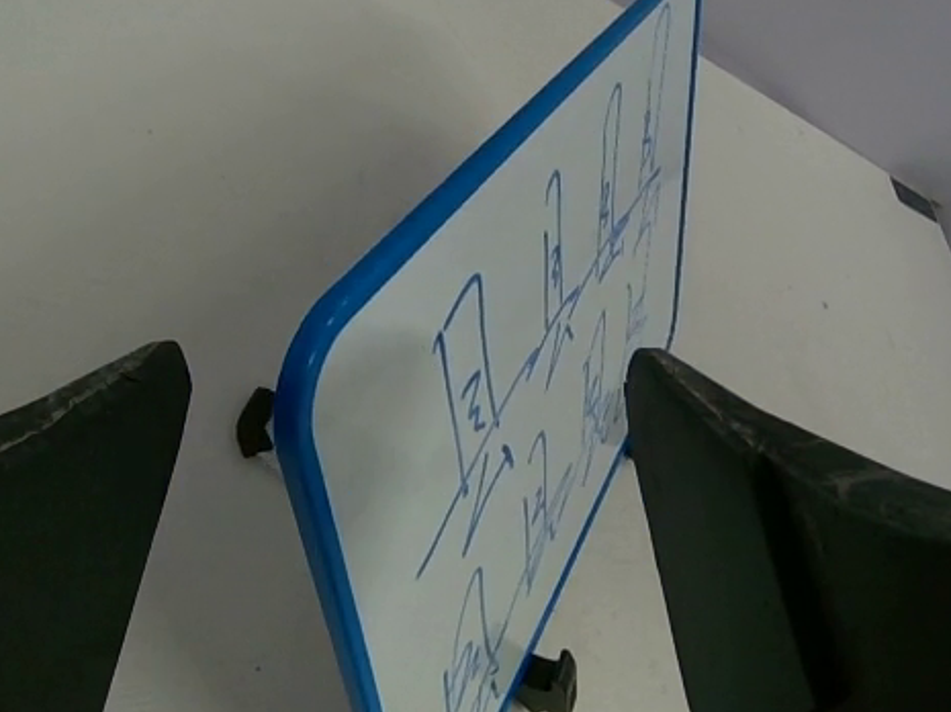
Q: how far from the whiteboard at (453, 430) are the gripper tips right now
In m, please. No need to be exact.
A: 0.06 m.
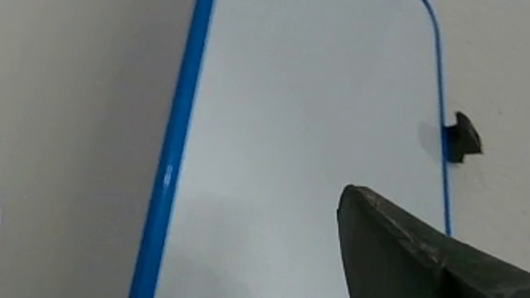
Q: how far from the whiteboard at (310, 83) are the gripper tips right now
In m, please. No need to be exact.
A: 0.12 m.
